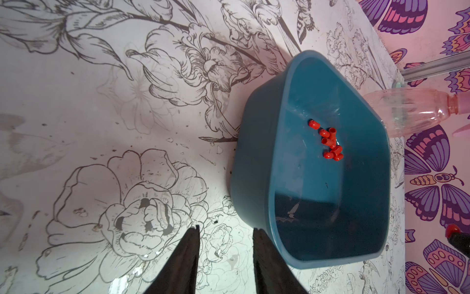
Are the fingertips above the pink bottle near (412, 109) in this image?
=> No
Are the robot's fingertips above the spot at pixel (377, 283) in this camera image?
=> Yes
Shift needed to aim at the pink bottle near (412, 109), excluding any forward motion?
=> Right by 11.8 inches, then up by 0.6 inches
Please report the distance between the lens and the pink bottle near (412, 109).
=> Around 10.5 inches
